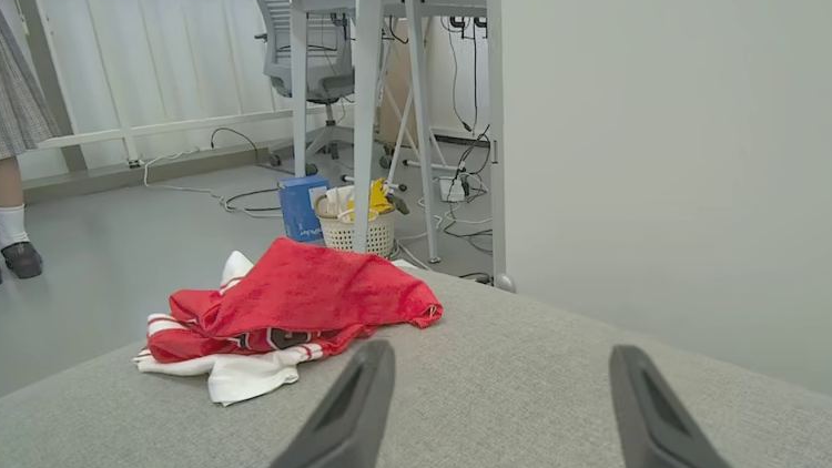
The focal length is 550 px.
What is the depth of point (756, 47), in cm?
51.8
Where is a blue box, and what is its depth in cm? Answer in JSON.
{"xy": [298, 190], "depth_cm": 177.4}
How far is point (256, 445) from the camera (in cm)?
33.7
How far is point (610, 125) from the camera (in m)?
0.659
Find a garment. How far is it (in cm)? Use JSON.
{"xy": [293, 306], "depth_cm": 39.0}
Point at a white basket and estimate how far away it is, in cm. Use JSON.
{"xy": [337, 229], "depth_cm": 161.2}
